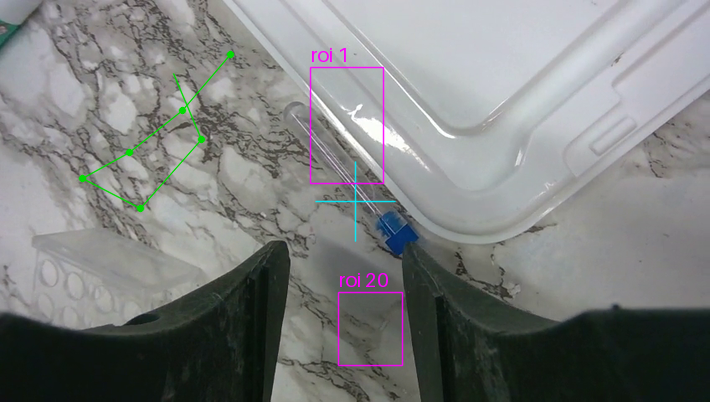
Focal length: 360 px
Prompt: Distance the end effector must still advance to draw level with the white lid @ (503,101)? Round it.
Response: 3 cm from the fingertips.

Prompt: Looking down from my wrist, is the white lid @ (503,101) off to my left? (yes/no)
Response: No

